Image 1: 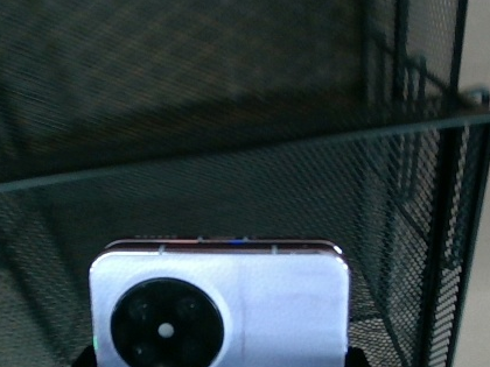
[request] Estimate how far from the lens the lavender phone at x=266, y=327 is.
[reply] 13.0 cm
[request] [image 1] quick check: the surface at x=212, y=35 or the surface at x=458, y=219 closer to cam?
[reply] the surface at x=458, y=219
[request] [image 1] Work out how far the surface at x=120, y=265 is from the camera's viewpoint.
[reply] 12.7 cm
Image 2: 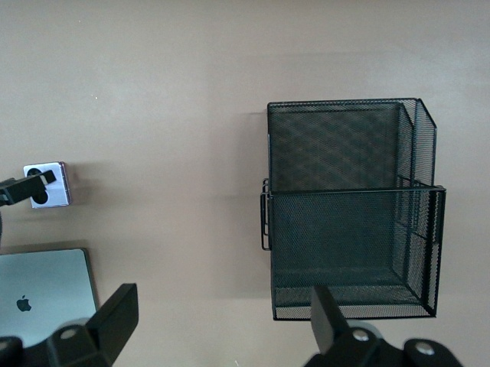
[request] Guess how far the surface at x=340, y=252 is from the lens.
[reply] 58.3 cm
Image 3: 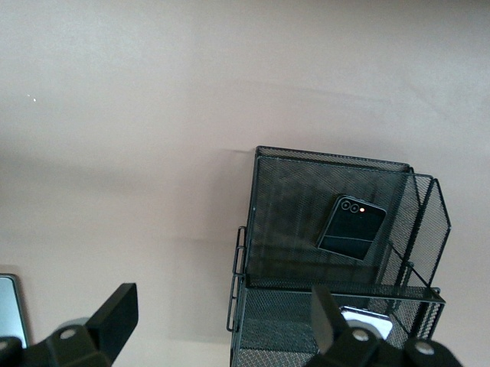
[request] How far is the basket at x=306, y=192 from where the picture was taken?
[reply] 46.9 cm
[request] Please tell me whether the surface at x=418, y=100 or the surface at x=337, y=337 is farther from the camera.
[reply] the surface at x=418, y=100
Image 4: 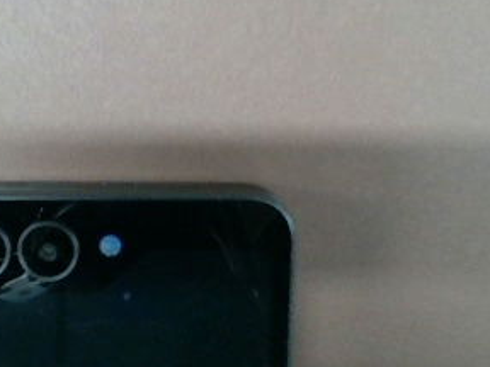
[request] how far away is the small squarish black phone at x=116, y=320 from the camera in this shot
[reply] 13.1 cm
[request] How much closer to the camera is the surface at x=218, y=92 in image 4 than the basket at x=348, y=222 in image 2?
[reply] 42.8 cm
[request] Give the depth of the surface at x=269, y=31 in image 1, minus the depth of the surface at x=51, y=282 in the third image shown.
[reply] -22.2 cm
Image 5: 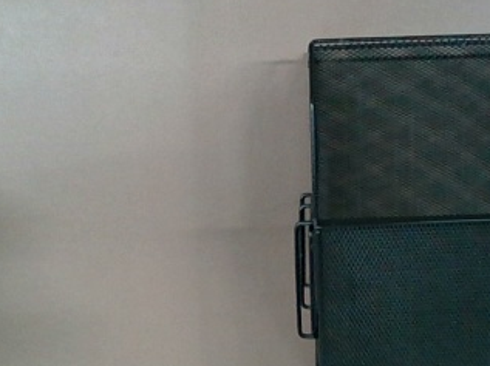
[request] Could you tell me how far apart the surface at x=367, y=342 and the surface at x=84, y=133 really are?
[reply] 33.9 cm
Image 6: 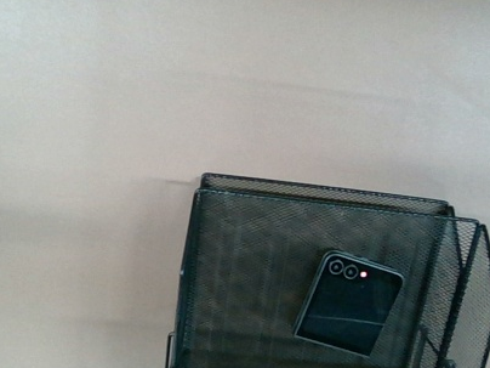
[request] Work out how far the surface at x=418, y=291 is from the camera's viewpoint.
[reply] 48.0 cm
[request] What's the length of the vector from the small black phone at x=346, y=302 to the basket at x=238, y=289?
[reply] 11.7 cm
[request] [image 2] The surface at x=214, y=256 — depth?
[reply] 60.0 cm
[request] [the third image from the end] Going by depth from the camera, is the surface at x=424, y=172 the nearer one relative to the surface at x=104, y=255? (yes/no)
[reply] no
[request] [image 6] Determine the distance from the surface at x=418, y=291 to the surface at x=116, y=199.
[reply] 32.0 cm
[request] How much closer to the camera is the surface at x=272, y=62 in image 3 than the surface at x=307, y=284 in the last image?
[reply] 6.5 cm
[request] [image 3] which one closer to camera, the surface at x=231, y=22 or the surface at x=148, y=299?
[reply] the surface at x=231, y=22
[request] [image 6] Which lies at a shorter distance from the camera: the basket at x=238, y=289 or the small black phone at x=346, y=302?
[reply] the small black phone
